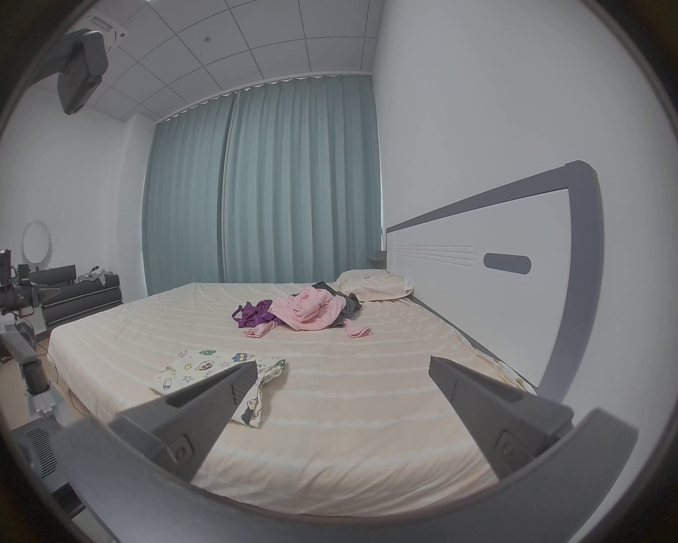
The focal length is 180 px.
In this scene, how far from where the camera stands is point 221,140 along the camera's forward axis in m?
1.653

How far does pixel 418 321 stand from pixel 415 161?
82.3 centimetres

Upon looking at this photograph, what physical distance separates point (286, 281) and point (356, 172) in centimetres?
134.0

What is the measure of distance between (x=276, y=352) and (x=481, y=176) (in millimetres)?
787

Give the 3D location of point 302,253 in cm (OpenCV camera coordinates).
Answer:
(-36.0, -19.3, 182.2)

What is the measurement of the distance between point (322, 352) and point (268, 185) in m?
1.808

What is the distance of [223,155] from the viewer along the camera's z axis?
5.557 feet

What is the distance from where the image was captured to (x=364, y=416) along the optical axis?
287 mm

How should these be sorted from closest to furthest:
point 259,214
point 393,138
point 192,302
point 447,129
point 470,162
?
point 470,162 → point 447,129 → point 192,302 → point 393,138 → point 259,214

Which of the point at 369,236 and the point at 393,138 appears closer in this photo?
the point at 393,138

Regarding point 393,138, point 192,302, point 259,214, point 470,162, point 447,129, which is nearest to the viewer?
point 470,162

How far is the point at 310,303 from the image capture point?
70.7 cm

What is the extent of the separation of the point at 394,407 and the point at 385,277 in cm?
89.1

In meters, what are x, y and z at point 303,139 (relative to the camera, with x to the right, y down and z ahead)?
(-0.365, -1.409, 1.671)

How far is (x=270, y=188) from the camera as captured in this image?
173.6 cm

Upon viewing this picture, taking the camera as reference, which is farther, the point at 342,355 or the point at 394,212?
the point at 394,212

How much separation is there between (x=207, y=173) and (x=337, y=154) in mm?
1524

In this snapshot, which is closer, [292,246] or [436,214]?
[436,214]

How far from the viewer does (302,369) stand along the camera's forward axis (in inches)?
17.10

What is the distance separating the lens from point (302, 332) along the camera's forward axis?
0.651m

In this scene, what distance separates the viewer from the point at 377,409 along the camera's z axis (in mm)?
302

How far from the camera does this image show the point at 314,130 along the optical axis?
1.664 meters

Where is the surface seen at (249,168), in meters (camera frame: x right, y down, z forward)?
(-0.966, -1.134, 1.709)
